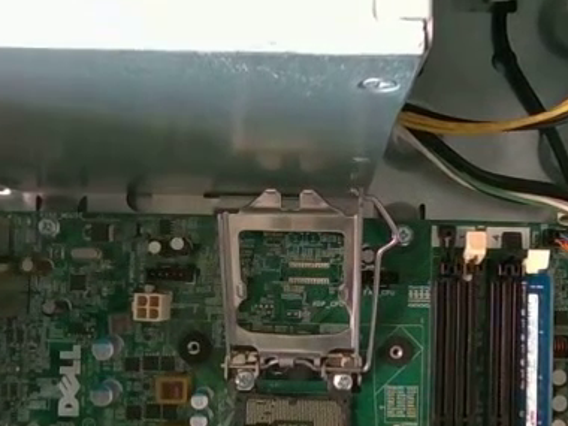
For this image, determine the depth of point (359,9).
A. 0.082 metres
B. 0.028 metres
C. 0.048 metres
A
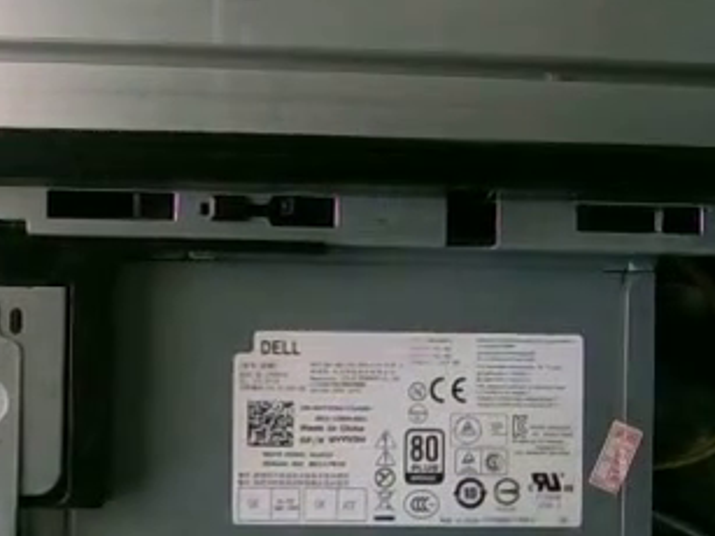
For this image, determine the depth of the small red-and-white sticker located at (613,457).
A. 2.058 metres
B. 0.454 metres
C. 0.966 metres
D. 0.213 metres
D
